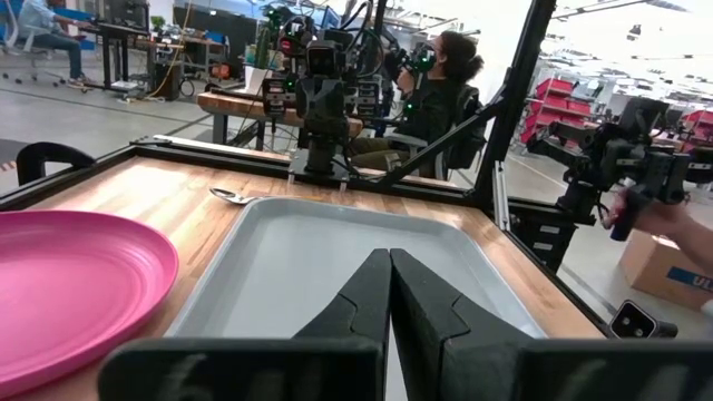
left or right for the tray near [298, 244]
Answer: left
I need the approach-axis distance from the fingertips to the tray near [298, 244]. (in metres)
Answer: 0.355
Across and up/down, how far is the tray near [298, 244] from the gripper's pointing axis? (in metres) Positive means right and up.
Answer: [-0.096, -0.169]
